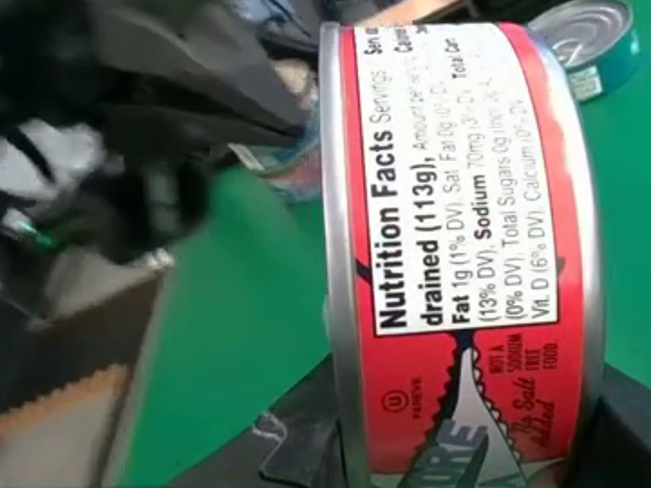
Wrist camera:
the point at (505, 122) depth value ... 2.9 in.
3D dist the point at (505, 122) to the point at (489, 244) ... 0.7 in.
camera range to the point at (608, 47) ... 14.6 in.
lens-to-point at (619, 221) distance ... 12.3 in.
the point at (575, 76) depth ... 15.0 in.
